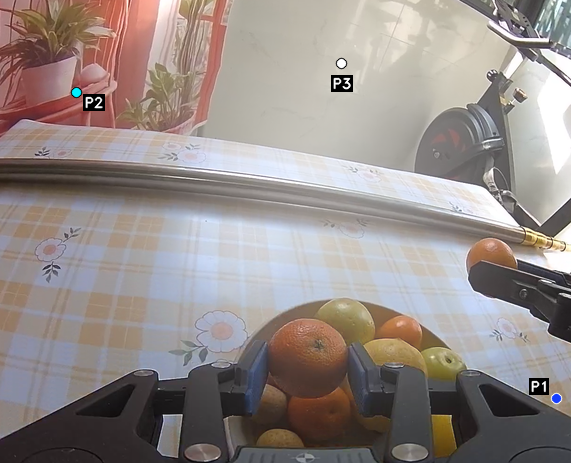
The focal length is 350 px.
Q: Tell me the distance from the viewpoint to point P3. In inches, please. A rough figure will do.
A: 53 in.
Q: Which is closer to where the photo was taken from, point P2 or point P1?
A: Point P1.
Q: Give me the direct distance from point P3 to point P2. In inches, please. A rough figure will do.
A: 42 in.
